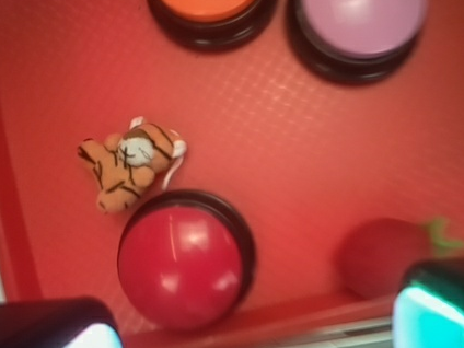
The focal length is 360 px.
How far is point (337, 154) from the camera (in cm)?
22.6
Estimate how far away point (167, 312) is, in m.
0.197
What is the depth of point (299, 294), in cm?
22.5
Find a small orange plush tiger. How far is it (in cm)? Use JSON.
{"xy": [126, 163], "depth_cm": 20.5}
